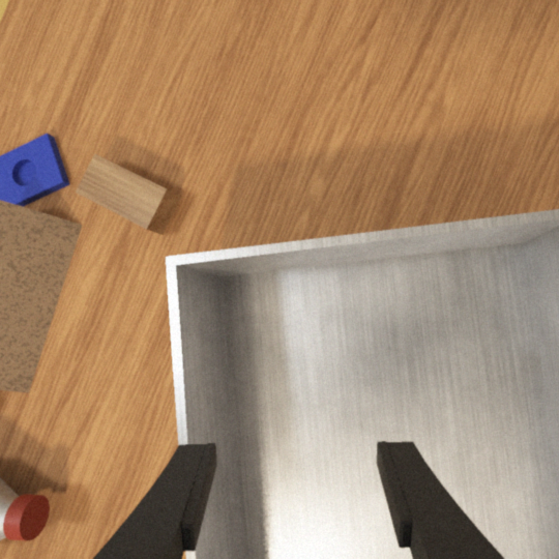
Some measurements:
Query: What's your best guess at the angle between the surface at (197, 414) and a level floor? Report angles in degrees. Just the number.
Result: 90
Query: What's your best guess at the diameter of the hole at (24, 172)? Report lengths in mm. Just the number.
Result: 23
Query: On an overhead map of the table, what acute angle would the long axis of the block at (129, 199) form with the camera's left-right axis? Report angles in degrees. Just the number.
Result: 27
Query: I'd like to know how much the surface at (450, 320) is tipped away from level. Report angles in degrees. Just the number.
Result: 0
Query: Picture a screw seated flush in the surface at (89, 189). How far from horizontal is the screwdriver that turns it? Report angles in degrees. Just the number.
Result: 90
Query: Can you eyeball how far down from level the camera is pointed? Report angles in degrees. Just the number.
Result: 77
